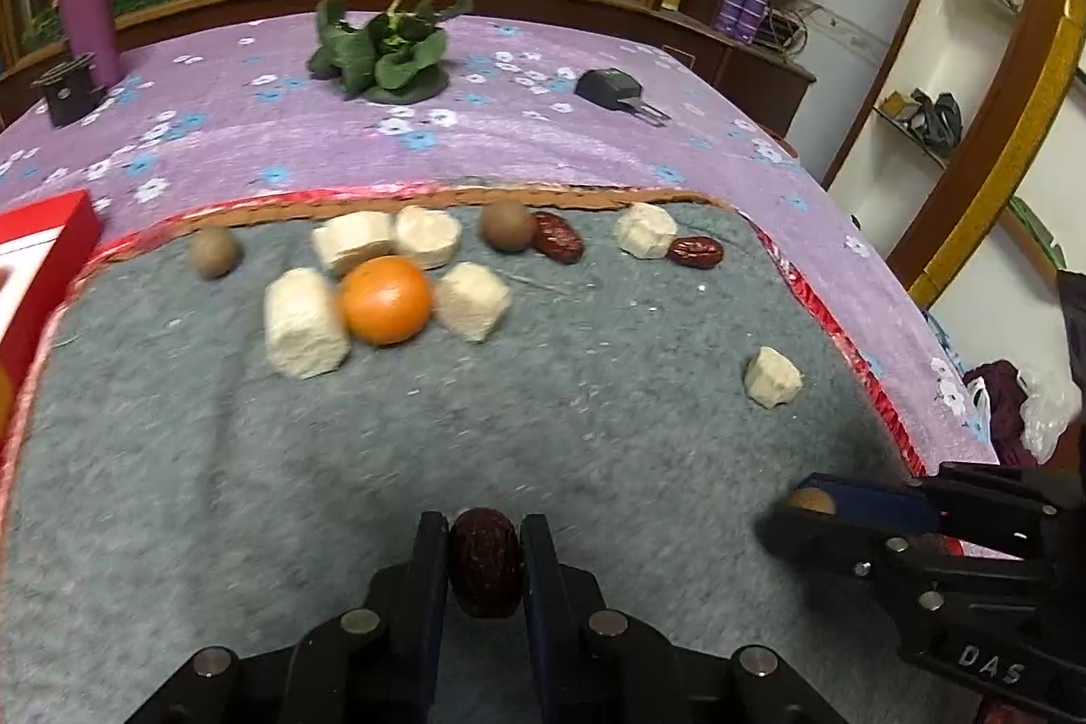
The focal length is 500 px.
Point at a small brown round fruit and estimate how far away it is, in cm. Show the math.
Pixel: (509, 224)
Edges: (479, 227), (536, 227)
Apparent span = 536 - 479 = 57 px
Physical span: about 2.4 cm
Depth = focal length * physical span / apparent span = 500 * 2.4 / 57 = 21.1 cm
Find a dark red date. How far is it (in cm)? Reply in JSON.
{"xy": [700, 253], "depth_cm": 22.7}
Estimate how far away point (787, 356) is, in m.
0.210
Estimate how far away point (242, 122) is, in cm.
28.4
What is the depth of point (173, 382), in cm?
15.6
